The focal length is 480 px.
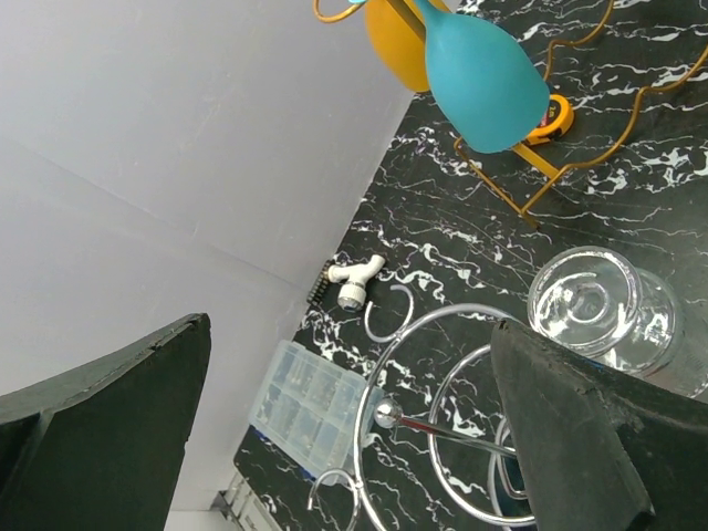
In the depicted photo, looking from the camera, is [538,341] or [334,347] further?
[334,347]

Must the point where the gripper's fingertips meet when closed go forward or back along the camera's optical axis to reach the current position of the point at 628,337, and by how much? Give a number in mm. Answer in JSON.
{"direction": "forward", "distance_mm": 75}

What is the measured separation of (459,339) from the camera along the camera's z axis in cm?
57.4

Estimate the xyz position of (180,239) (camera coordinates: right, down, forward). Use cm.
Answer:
(-23.2, -3.5, 64.2)

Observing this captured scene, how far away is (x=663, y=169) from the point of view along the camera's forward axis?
48.3cm

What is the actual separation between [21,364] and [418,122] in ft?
2.114

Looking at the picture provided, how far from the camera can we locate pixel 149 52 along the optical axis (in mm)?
563

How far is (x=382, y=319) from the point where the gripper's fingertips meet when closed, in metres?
0.525

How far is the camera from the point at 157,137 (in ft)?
1.942

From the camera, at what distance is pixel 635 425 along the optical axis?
0.073m

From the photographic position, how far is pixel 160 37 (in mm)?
565

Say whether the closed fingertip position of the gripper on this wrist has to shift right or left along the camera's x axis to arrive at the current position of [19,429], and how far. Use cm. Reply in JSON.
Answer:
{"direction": "left", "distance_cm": 4.5}

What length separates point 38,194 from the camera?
1.753ft

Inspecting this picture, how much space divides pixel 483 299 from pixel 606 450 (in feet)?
1.647

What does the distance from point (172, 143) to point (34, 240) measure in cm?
19.4

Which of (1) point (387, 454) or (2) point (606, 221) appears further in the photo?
(1) point (387, 454)

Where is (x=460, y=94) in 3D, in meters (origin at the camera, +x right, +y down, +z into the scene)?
(0.083, -0.133, 0.372)

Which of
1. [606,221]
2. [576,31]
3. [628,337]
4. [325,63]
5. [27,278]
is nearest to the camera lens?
[628,337]

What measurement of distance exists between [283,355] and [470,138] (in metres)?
0.453

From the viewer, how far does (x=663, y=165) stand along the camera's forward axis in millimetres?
485

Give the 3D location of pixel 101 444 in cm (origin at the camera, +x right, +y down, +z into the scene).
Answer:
(-4.6, 3.3, 8.7)

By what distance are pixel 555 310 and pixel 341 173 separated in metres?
0.560

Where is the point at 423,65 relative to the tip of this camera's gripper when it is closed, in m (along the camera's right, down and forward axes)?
(0.071, -0.220, 0.331)

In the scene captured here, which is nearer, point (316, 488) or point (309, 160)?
point (316, 488)

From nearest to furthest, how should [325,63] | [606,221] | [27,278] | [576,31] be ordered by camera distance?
[606,221] → [27,278] → [576,31] → [325,63]

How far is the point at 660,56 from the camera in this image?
1.738 ft
